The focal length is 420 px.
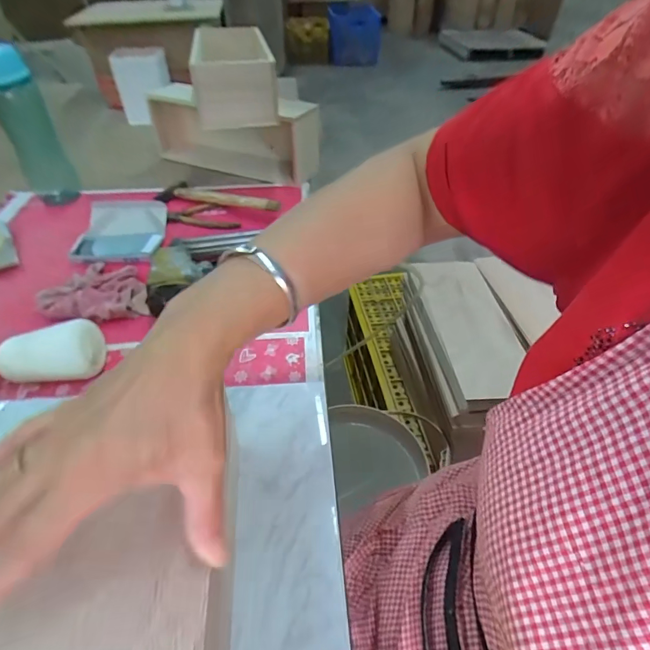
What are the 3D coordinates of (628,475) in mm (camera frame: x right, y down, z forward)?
(110, 54, 152)

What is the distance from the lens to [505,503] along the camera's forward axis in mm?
193

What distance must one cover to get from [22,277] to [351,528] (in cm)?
58.8

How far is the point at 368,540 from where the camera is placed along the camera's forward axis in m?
0.407

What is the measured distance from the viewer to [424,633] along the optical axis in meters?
0.301

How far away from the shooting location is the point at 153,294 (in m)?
0.496

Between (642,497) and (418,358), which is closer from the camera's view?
(642,497)

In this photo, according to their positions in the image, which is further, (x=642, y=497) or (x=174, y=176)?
(x=174, y=176)

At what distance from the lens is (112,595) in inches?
9.17

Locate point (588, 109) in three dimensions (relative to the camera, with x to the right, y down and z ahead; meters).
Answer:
(0.118, -0.096, 0.188)

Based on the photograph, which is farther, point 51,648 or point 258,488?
point 258,488

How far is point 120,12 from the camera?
1.076 metres

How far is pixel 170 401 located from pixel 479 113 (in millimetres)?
242

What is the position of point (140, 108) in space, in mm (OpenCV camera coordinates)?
(-476, -560, 1083)

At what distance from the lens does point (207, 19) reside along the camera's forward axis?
40.47 inches

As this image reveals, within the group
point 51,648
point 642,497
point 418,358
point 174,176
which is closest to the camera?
point 642,497

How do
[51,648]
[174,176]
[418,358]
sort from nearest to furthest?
[51,648], [418,358], [174,176]

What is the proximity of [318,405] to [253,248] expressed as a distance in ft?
0.742

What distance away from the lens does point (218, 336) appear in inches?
9.55

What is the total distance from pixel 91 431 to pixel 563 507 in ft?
0.724

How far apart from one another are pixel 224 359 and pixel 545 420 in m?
0.169

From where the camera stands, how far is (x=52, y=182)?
2.584 ft

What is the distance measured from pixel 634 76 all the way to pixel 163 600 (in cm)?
33.7
